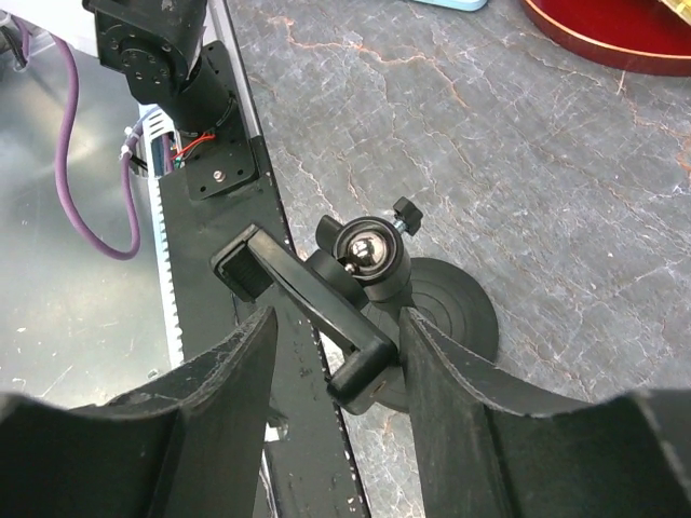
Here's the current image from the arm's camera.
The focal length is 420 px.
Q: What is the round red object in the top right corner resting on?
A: The round red object is on the grey marble-patterned surface.
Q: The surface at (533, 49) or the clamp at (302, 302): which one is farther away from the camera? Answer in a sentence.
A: Checking the surface at (533, 49) against the clamp at (302, 302), the farther from the camera turns out to be the surface at (533, 49).
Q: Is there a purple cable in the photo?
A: Yes, a purple cable hangs in a loop on the left side.
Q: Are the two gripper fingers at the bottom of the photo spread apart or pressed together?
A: Spread apart
